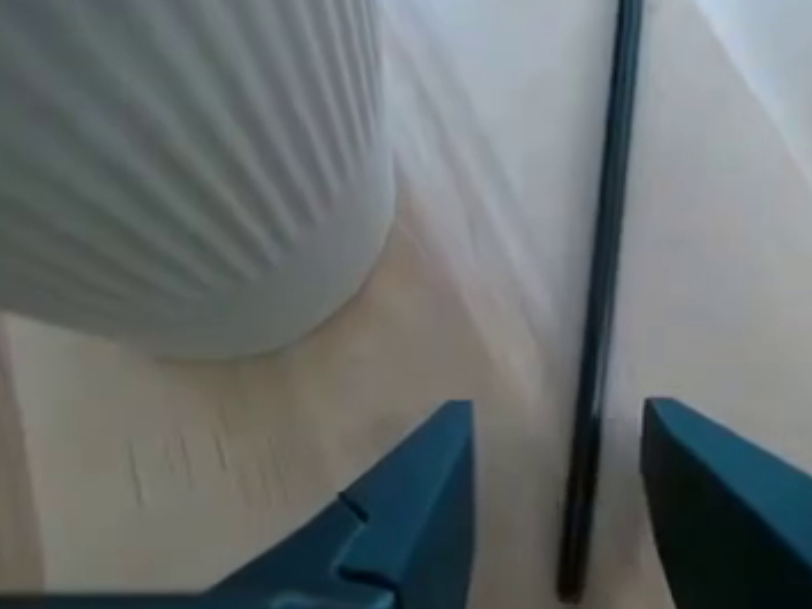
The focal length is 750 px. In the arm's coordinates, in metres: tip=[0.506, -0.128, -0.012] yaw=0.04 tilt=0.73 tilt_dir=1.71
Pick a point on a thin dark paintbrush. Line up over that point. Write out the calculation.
Thin dark paintbrush: pixel (606, 230)
Where the gripper would land: (572, 425)
Error right in the picture: about 0.006 m
Error up in the picture: about 0.026 m
Picture right, in the arm's axes = (cos(yaw), sin(yaw)) = (cos(0.04), sin(0.04)) = (0.999, 0.040)
Picture up, in the arm's axes = (-sin(yaw), cos(yaw)) = (-0.040, 0.999)
Move = error right * picture right + error up * picture up = 0.006 * (0.999, 0.040) + 0.026 * (-0.040, 0.999) = (0.005, 0.026) m
Target = tip + move = (0.506, -0.128) + (0.005, 0.026) = (0.511, -0.102) m
Length of the move = sqrt(0.005^2 + 0.026^2) = 0.026 m
Already lined up (within 0.02 m)? 0.026 >= 0.02, so no
